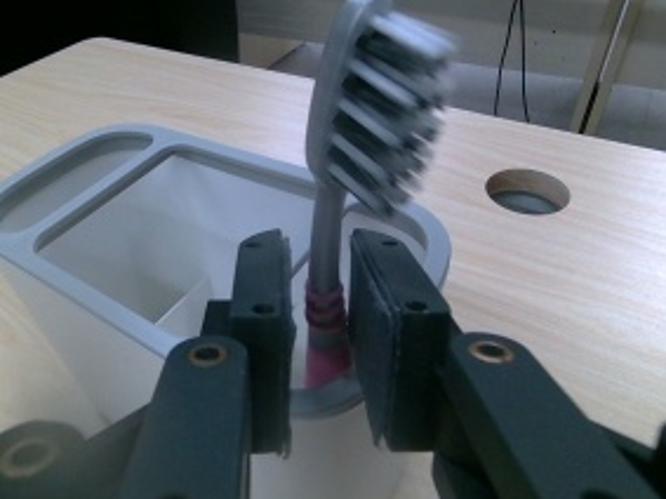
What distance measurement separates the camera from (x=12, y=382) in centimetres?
24.0

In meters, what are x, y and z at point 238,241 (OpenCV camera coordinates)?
(-0.039, -0.003, 0.208)

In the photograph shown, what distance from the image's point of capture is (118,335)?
4.87 inches

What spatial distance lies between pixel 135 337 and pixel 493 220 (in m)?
0.251

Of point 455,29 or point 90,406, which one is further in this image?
point 455,29

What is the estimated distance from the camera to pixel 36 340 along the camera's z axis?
0.260 metres

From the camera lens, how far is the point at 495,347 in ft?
0.239

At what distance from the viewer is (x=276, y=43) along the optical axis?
2027 mm

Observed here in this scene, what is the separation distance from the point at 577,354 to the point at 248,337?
0.713ft

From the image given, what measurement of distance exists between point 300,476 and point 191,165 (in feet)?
0.408

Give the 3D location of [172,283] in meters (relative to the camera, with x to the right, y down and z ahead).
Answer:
(-0.079, 0.017, 0.244)

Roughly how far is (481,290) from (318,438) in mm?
203

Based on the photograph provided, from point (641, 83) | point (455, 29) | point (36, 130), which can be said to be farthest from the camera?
point (455, 29)

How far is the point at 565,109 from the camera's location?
1.470 metres

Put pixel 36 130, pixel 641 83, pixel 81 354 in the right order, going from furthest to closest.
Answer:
pixel 641 83, pixel 36 130, pixel 81 354

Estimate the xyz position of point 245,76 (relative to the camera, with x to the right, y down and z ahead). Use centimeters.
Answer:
(-8.7, -17.2, 49.8)

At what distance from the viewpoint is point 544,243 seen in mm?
304

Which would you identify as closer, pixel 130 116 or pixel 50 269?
pixel 50 269

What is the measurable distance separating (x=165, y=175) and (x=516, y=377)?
0.160 meters

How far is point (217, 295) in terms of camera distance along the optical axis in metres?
0.244

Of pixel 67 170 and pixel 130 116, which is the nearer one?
pixel 67 170

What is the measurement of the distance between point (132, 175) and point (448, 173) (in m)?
0.238

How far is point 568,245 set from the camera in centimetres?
30.2
